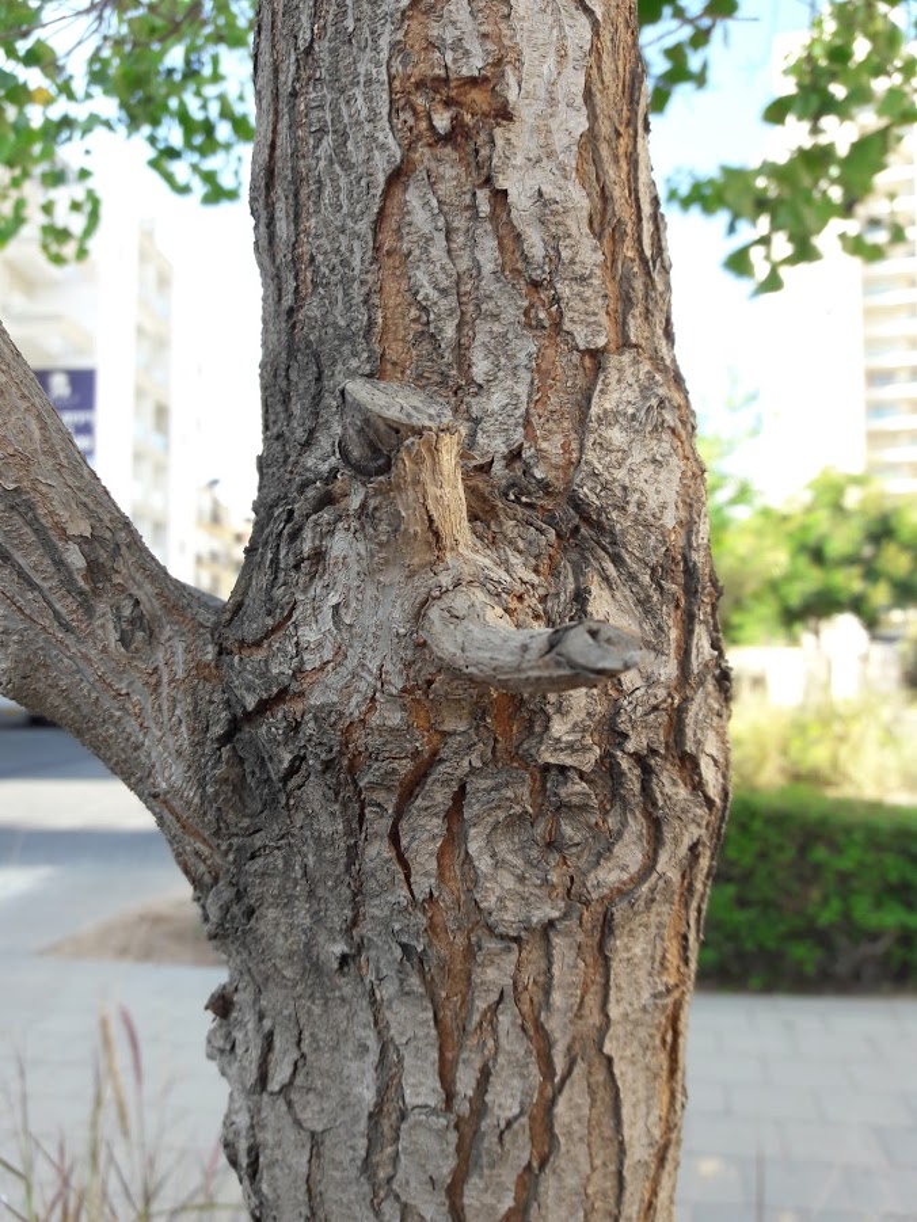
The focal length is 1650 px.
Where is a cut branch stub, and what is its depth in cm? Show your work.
Position in the image: (525, 647)
Edge pixels: (422, 628), (645, 663)
Size in the image = √((645 - 422)² + (663 - 628)²) = 226 px
True size ≈ 11.0 cm
Depth = focal length · true size / size in the image = 1650 · 11.0 / 226 = 80.3 cm
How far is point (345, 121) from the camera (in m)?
0.912
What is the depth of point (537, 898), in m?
0.890
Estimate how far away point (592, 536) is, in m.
0.900
